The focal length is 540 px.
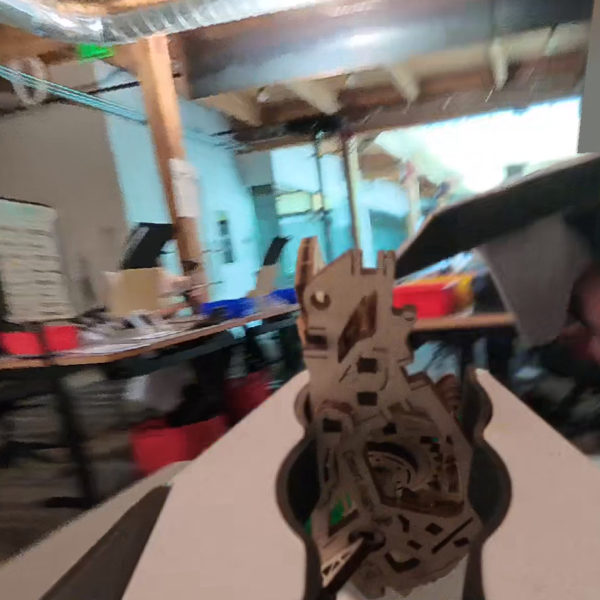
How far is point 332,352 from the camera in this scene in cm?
10.7

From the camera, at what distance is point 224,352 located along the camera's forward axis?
376.1cm

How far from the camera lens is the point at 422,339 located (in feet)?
8.615

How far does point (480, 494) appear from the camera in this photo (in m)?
0.095

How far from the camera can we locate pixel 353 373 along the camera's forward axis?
0.354 feet

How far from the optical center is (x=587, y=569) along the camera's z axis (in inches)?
2.51

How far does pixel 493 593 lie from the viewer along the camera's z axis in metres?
0.063

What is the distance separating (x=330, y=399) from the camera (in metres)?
0.112

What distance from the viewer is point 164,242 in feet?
9.806
